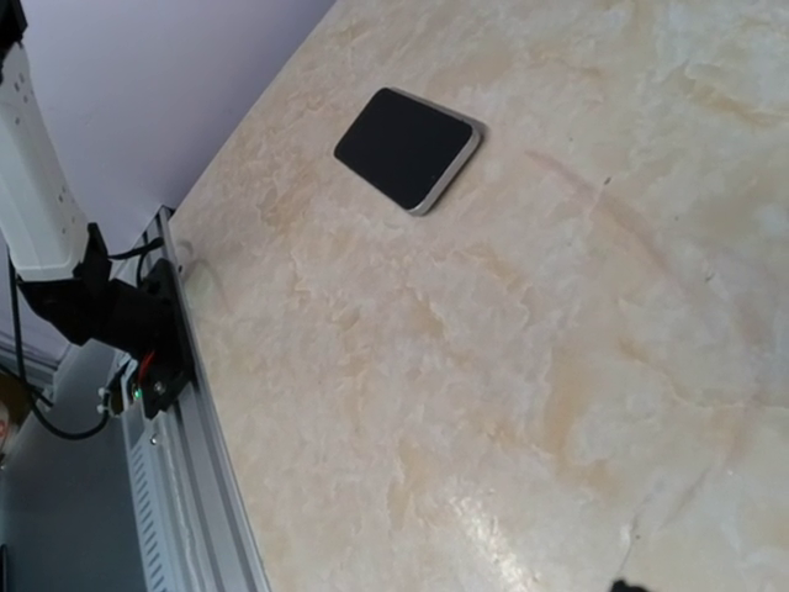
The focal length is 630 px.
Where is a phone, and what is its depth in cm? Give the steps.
Pixel: (407, 144)
Endpoints: (376, 187), (437, 106)
Size in the image = √((437 - 376)² + (187 - 106)²) = 101 px
True size ≈ 7.1 cm
Distance = focal length × true size / size in the image = 630 × 7.1 / 101 = 44.3 cm
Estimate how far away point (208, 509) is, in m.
0.437
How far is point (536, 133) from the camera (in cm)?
36.6
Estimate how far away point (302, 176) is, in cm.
54.3
